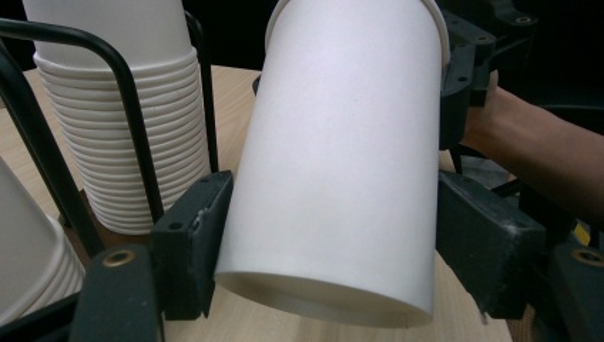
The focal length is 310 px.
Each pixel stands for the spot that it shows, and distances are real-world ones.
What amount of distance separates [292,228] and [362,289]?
0.019 m

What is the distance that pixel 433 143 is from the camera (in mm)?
85

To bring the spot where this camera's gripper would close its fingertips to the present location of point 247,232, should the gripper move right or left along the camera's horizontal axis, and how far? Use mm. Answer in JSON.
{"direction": "left", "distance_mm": 22}

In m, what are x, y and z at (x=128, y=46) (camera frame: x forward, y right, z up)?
(0.136, -0.077, 0.055)

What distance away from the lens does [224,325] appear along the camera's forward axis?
0.157 m

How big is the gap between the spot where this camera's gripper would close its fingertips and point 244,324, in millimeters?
92

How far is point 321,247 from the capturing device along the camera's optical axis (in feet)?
0.210

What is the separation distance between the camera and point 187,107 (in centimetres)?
17.0

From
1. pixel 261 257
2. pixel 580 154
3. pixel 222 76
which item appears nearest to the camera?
pixel 261 257

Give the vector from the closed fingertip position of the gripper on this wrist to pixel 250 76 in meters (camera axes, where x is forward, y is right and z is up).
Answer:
(0.383, -0.094, 0.161)

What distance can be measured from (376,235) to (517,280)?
0.029 meters

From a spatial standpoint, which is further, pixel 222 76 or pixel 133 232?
pixel 222 76

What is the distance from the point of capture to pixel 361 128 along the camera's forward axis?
73 millimetres

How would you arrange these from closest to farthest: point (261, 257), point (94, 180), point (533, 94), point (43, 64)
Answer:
point (261, 257) → point (43, 64) → point (94, 180) → point (533, 94)

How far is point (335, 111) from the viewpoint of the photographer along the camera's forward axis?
0.074m

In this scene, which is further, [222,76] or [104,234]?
[222,76]

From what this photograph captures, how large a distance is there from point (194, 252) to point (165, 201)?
0.128m

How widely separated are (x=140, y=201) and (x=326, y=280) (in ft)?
0.480

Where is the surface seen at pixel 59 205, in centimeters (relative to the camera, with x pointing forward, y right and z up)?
(18.1, -14.4, -2.0)

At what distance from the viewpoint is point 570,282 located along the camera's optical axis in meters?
0.051

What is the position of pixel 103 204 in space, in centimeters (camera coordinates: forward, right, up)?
(17.5, -11.4, -1.9)

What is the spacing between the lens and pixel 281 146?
0.245 ft

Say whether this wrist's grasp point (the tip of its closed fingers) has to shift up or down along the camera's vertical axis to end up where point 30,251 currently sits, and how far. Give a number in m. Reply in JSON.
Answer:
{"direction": "down", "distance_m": 0.020}

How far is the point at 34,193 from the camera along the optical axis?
23.2 centimetres

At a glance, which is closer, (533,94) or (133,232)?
(133,232)

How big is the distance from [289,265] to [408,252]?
0.087 ft

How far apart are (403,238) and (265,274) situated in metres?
0.031
